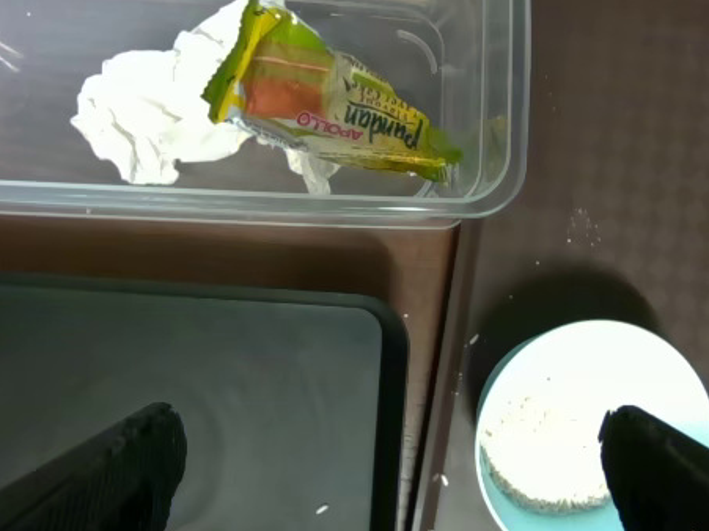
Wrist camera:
The left/right displacement of the snack wrapper at <291, 88> relative to the tool tip is 44 mm to the left.
Expressed in the hand's own frame, the displacement to the white tissue at <145, 126> is 118 mm to the left, 19 mm up and 174 mm forward.
Relative to where the jaws point in the wrist view, the snack wrapper at <291, 88> is 38 mm up.
